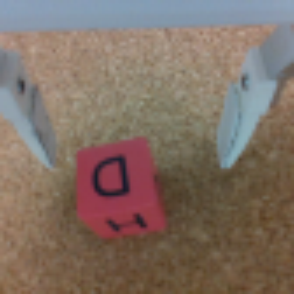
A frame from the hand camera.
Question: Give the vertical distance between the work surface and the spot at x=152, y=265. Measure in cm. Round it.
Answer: 0 centimeters

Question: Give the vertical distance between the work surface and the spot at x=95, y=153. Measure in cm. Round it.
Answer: 4 centimeters

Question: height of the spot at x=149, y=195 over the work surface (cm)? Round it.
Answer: 3 centimeters

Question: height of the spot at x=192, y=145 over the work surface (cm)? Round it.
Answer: 0 centimeters

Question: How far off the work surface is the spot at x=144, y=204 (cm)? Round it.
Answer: 3 centimeters

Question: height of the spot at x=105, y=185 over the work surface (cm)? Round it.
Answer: 4 centimeters

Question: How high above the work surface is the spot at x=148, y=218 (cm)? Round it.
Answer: 2 centimeters

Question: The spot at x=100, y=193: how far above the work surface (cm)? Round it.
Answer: 3 centimeters

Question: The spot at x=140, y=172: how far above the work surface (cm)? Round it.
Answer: 4 centimeters

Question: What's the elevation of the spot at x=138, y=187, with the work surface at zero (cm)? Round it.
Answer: 3 centimeters

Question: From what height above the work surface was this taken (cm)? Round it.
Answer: 18 centimeters

